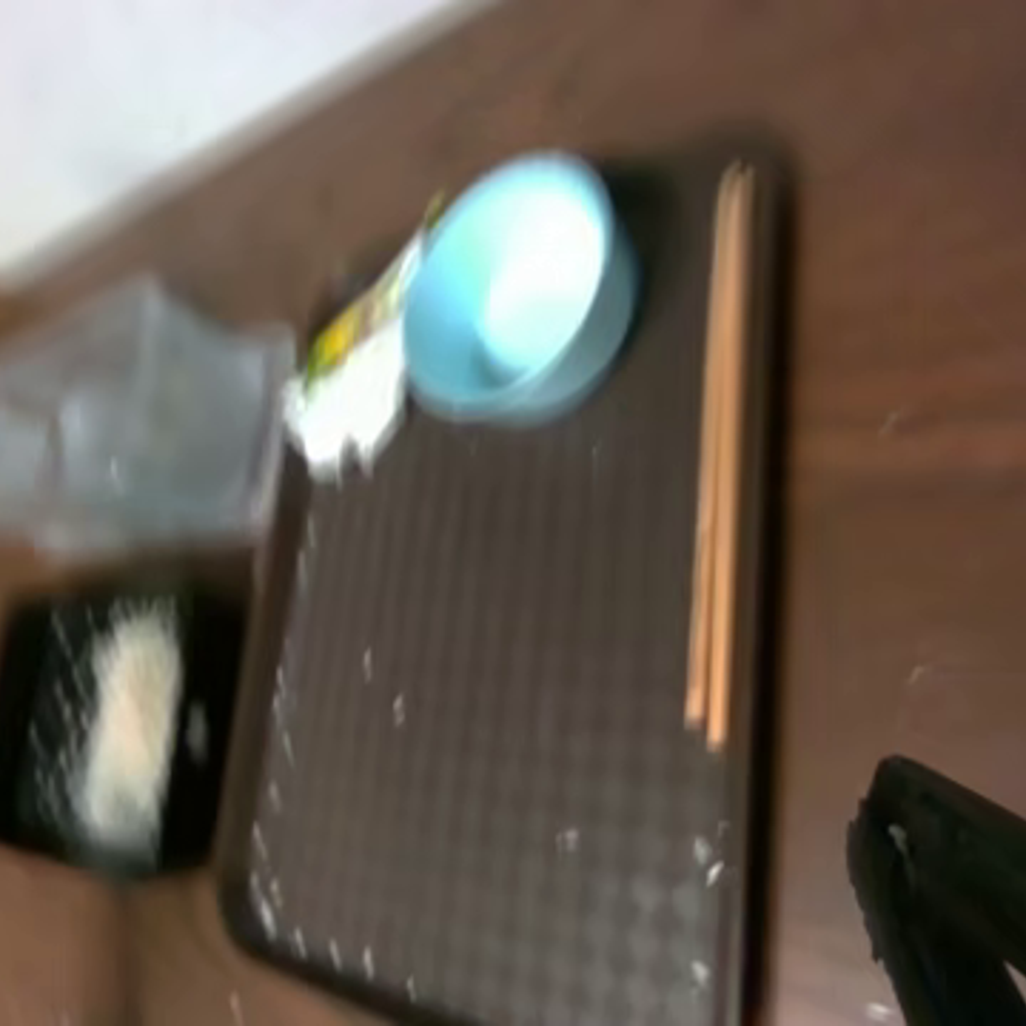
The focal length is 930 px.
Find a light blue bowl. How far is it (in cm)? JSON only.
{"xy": [528, 272], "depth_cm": 46.5}
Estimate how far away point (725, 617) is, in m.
0.351
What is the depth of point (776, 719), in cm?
33.5
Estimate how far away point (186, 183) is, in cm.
81.1
